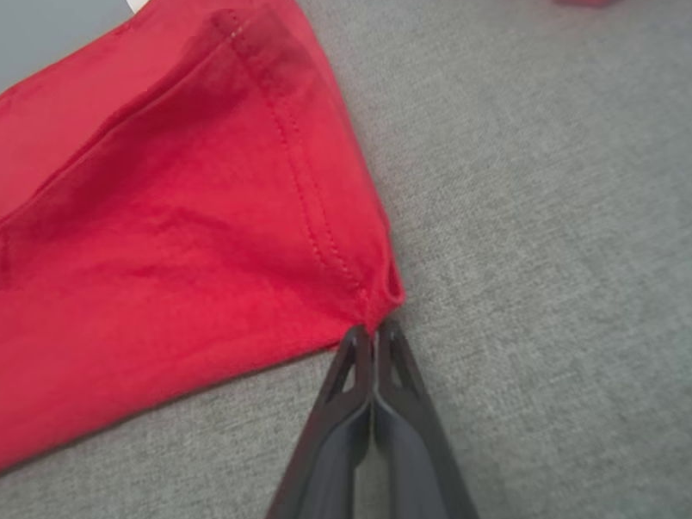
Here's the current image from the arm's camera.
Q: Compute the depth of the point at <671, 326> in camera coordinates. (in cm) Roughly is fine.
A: 8 centimeters
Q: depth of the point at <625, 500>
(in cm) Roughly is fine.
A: 7 centimeters
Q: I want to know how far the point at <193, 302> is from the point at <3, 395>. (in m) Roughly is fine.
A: 0.07 meters
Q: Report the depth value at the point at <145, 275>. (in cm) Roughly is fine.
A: 13 centimeters
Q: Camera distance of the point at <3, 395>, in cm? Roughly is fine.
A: 13 centimeters
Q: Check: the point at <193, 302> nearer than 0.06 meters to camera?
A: no
